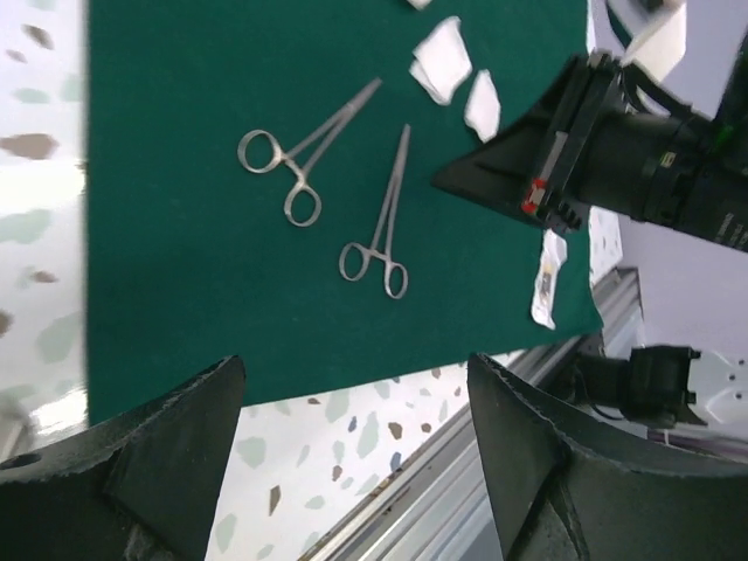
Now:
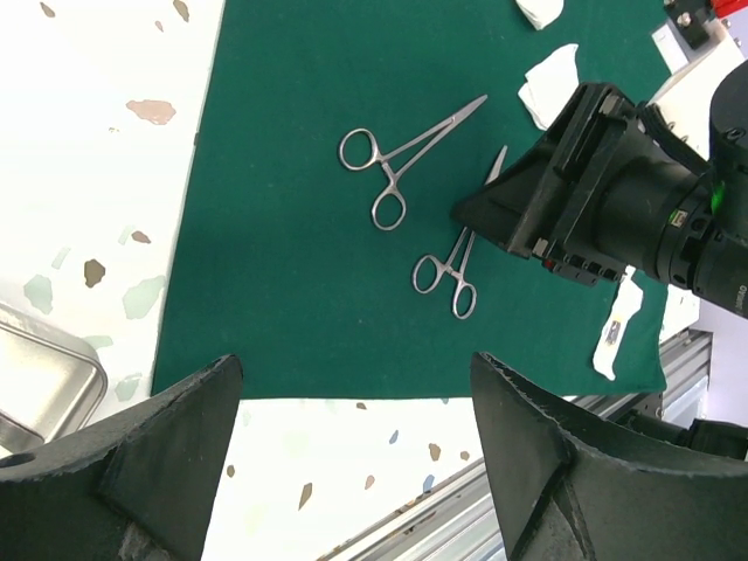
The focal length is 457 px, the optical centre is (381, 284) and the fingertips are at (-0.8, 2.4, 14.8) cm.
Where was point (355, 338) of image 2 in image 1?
[293, 336]
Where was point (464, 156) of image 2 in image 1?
[368, 140]
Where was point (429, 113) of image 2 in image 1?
[324, 105]
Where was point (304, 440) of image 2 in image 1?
[262, 445]
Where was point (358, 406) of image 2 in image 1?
[310, 401]
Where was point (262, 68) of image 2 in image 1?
[143, 86]
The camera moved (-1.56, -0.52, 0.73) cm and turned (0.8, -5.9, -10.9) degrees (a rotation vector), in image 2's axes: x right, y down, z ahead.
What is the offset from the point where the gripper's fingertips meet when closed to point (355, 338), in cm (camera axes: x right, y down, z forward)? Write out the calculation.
In image 1: (293, 336)
Lens distortion: small
With the camera's turn undone = (293, 336) rotated by (-0.8, 5.9, 10.9) degrees = (332, 329)
Shift in x = 332 - 355 = -23 px
Pixels from centre = 332 - 381 = -49 px
Depth = (focal length * move right - pixels from centre * move ahead) / shift = (457 * (-1.56) - (-49) * 0.73) / (-23) = (-712.92 - (-35.77)) / (-23) = -677.15 / (-23) = 29.4 cm
Right of the camera = (x - centre x) * depth / focal length = (355 - 381) * 29.4 / 457 = -1.7 cm
Down from the camera = (y - centre y) * depth / focal length = (338 - 284) * 29.4 / 457 = 3.5 cm
Offset = (right, down, depth) - fingertips = (-1.7, 3.5, 29.4) - (-0.8, 2.4, 14.8) = (-0.9, 1.1, 14.6) cm
Would closing now pinch that exact spot? no
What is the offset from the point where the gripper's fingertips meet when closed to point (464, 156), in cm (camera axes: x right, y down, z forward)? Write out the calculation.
In image 1: (368, 140)
Lens distortion: small
With the camera's turn undone = (368, 140) rotated by (-0.8, 5.9, 10.9) degrees = (442, 151)
Shift in x = 442 - 464 = -22 px
Pixels from centre = 442 - 381 = 61 px
Depth = (focal length * move right - pixels from centre * move ahead) / shift = (457 * (-1.56) - 61 * 0.73) / (-22) = (-712.92 - 44.53) / (-22) = -757.45 / (-22) = 34.4 cm
Right of the camera = (x - centre x) * depth / focal length = (464 - 381) * 34.4 / 457 = 6.2 cm
Down from the camera = (y - centre y) * depth / focal length = (156 - 284) * 34.4 / 457 = -9.6 cm
Offset = (right, down, depth) - fingertips = (6.2, -9.6, 34.4) - (-0.8, 2.4, 14.8) = (7.0, -12.0, 19.6) cm
Would closing now pinch that exact spot? no
